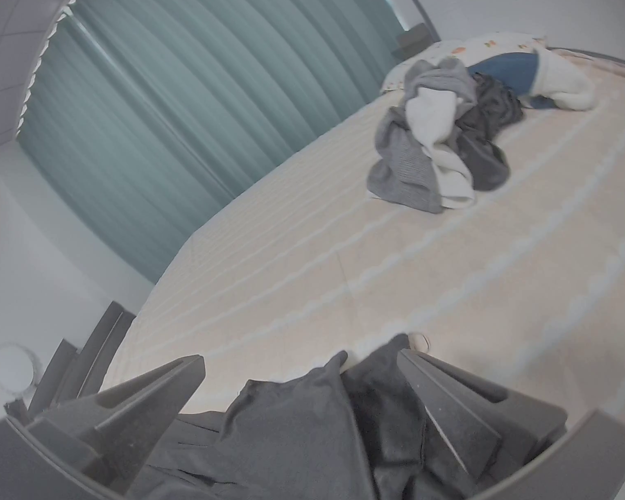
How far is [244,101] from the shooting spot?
1.198 meters

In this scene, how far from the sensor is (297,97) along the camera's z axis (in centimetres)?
121.7

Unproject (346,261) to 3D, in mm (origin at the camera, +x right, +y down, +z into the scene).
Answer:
(46, 15, 284)

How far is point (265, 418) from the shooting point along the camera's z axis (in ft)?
0.580

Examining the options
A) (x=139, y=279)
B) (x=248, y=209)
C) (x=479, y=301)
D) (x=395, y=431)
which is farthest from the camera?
(x=139, y=279)

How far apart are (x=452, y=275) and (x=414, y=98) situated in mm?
235

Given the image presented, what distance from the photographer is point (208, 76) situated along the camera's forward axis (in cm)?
106.1

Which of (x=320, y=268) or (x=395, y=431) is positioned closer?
(x=395, y=431)

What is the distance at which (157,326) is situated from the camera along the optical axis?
1.840 feet

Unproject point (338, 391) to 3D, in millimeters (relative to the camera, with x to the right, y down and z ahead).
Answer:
(24, 119, 159)

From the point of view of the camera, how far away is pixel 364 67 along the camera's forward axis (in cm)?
112.1

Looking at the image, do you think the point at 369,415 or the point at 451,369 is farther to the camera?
the point at 369,415

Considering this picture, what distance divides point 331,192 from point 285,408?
16.16 inches

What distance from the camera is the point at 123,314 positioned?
65.45 inches

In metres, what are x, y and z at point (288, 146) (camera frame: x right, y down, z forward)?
(-0.161, -0.731, 1.403)

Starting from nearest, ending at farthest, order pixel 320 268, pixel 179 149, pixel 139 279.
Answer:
pixel 320 268, pixel 179 149, pixel 139 279

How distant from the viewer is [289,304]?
0.290 metres

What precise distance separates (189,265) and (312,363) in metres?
0.827

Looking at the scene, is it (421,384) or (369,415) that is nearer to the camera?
(421,384)

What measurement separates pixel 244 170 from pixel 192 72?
2.635ft

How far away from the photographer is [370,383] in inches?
5.85

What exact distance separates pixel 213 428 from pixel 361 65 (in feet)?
5.781

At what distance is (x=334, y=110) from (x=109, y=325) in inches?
108.16
